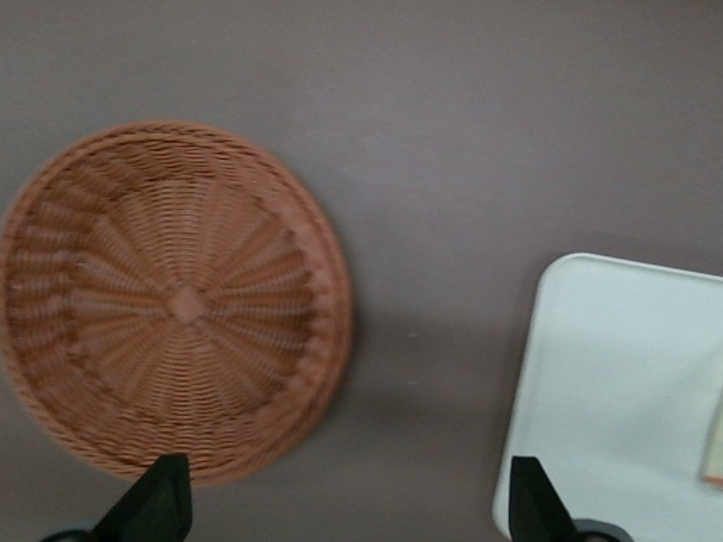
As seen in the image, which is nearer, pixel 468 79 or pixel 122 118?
pixel 468 79

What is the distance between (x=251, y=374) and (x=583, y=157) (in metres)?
0.338

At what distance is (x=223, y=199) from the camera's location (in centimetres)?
46.8

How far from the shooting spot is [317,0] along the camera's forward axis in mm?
460

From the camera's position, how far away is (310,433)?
49.0 cm

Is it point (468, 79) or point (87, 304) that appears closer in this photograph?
point (468, 79)

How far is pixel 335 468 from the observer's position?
49.1 centimetres

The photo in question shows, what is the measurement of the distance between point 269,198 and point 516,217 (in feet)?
0.680

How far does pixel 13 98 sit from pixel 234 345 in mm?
288

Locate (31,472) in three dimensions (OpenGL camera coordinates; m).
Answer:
(-0.310, -0.190, -0.522)

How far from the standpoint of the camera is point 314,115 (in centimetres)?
46.7

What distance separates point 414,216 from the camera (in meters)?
0.466

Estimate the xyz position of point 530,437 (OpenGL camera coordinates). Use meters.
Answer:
(0.150, -0.148, -0.468)

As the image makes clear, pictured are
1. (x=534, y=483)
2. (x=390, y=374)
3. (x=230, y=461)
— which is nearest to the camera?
(x=534, y=483)

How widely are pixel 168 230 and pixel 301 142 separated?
0.447ft

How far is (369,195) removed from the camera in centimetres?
46.8

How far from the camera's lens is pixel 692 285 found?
44.4cm

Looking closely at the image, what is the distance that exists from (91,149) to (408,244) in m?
0.260

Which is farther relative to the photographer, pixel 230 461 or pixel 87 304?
pixel 87 304

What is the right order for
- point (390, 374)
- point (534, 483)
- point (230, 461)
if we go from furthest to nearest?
1. point (390, 374)
2. point (230, 461)
3. point (534, 483)

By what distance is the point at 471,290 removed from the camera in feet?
1.528

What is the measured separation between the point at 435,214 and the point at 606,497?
0.969 ft

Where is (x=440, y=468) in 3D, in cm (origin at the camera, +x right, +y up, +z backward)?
(7.2, -17.9, -48.1)
